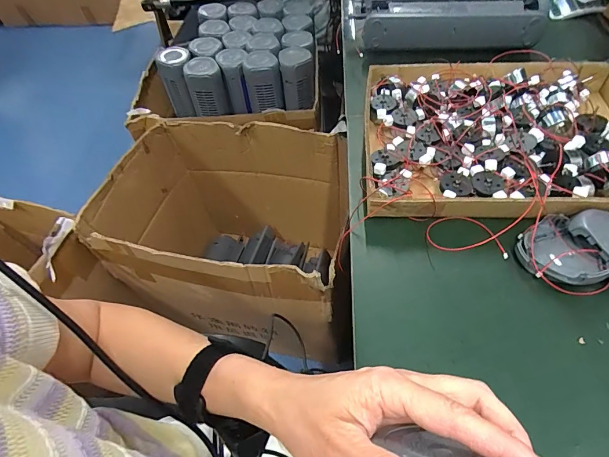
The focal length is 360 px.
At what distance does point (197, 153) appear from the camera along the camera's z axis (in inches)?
40.64

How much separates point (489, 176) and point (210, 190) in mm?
899

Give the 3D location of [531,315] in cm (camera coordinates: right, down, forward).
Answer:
(23.5, 9.0, 35.6)

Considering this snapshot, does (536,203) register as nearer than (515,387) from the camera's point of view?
No

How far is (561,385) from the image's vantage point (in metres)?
0.32

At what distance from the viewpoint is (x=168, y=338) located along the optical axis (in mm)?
318

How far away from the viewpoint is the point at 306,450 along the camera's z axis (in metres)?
0.20

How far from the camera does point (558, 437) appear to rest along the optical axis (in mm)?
295

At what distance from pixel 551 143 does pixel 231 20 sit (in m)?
0.85

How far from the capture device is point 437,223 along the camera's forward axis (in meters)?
0.43

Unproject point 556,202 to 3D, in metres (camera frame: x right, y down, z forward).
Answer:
(0.278, -0.029, 0.377)

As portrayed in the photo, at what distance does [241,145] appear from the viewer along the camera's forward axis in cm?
97.2

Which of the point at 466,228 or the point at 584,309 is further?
the point at 466,228

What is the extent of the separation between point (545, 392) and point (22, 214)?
3.330 ft

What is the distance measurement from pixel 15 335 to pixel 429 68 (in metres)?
0.56

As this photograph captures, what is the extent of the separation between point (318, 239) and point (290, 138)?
39.5 cm

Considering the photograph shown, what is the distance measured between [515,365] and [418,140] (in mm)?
289

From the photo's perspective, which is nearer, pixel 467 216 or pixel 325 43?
pixel 467 216

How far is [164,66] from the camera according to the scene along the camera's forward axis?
902 millimetres

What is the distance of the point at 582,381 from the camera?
1.036 feet

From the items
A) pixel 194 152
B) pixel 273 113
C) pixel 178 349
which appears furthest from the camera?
pixel 194 152

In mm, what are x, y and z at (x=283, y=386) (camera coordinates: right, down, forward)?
(-13, 104, 241)

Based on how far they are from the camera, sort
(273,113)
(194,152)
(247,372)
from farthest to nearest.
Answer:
(194,152)
(273,113)
(247,372)
